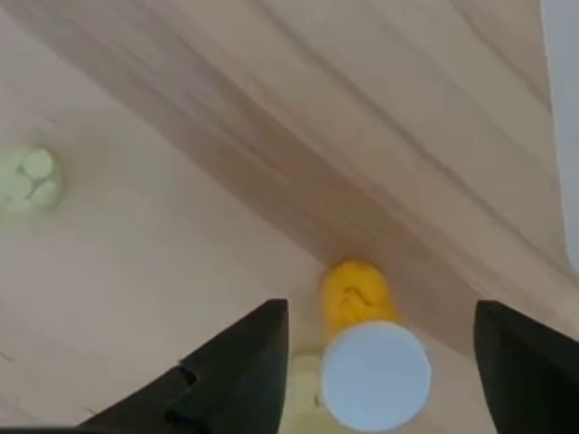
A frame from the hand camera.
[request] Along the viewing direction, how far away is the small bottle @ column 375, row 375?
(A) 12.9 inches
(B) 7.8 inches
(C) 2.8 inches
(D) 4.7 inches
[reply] (D)
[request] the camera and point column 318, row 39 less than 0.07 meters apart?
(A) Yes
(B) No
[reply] (B)
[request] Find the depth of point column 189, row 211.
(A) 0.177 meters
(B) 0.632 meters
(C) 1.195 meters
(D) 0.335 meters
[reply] (A)
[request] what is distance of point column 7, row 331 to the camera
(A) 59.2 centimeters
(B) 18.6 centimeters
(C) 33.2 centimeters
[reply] (B)
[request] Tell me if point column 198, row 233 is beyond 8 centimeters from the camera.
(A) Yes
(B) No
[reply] (A)
